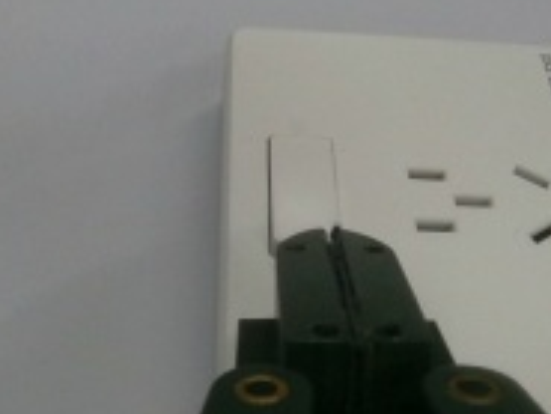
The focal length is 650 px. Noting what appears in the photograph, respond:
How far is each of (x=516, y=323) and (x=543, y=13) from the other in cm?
13.1

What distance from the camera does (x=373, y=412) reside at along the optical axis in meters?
0.076

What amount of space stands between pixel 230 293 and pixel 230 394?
0.096 feet

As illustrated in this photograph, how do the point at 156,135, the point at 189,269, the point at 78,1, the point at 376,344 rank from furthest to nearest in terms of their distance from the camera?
1. the point at 78,1
2. the point at 156,135
3. the point at 189,269
4. the point at 376,344

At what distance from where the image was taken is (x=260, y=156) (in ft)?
0.441

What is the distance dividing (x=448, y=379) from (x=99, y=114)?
12.3 centimetres

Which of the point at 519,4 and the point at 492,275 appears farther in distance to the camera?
the point at 519,4

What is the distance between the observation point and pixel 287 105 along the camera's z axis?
0.143m

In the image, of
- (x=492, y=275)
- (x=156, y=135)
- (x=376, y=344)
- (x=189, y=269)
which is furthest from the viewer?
(x=156, y=135)

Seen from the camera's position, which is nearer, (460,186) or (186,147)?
(460,186)

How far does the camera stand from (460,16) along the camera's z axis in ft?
0.675

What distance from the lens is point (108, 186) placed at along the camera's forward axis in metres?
0.155

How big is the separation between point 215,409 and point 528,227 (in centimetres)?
8.9

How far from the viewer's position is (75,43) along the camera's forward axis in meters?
0.181

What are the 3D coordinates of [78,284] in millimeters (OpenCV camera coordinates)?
(-43, 17, 140)

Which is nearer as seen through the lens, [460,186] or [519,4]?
[460,186]

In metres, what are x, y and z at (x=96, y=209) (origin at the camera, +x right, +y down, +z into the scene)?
(-0.042, 0.001, 0.151)

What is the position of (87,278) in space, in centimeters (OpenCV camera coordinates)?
(-4.2, 1.6, 14.1)

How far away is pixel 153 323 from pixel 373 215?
5.2 centimetres

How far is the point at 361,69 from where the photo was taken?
15.2 centimetres

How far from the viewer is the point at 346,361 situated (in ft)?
0.250

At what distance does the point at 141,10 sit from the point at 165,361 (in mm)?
109

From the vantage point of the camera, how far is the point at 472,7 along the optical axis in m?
0.209
